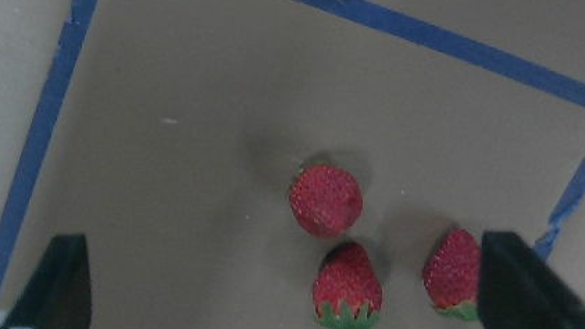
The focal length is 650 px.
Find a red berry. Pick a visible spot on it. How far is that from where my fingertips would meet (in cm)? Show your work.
Where the fingertips would meet: pixel (281, 248), depth ~ 15.9 cm
Red berry: pixel (324, 196), depth ~ 26.8 cm
Ahead = object depth - fingertip depth = 26.8 - 15.9 = 10.9 cm
Right of the fingertips ~ 2.5 cm
Down from the fingertips ~ 0.5 cm
Straight-line distance = sqrt(ahead**2 + right**2 + down**2) = sqrt(10.9**2 + 2.5**2 + 0.5**2) = 11.2 cm
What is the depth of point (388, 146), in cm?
29.2
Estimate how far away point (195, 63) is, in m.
0.277
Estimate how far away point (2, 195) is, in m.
0.290
